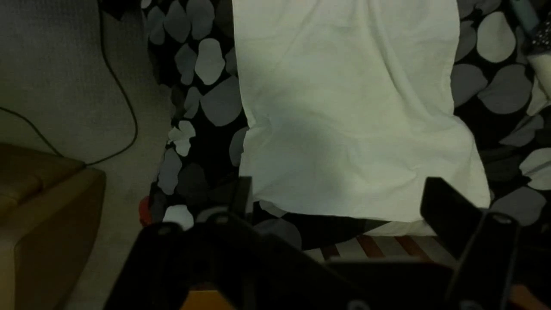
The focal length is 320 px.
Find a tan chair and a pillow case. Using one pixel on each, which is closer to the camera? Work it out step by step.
Tan chair: pixel (47, 224), depth: about 93.2 cm
Pillow case: pixel (353, 107), depth: about 56.9 cm
Compare the depths: 56.9 < 93.2
Answer: pillow case
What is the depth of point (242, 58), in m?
0.556
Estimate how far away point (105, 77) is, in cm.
126.8
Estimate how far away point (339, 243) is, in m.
0.662
